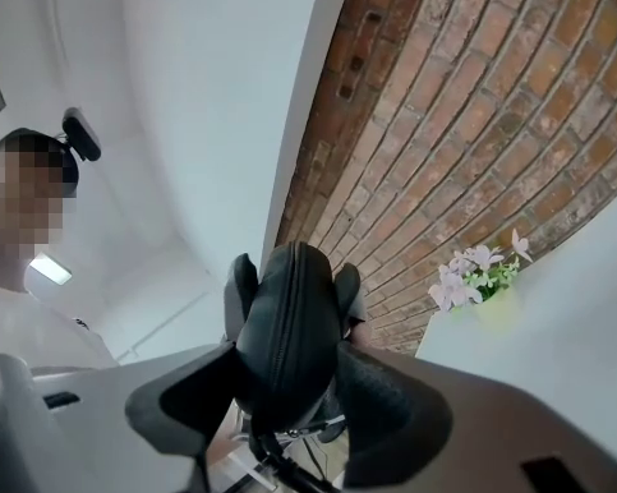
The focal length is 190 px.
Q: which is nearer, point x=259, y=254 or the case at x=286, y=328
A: The case at x=286, y=328.
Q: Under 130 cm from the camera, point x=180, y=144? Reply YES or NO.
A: YES.
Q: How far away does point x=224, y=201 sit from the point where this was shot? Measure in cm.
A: 88.1 cm.
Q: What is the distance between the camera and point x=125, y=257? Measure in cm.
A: 189.1 cm.
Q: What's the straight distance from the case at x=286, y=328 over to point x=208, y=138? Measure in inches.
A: 33.0 in.
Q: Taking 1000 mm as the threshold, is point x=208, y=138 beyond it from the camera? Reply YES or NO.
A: NO.
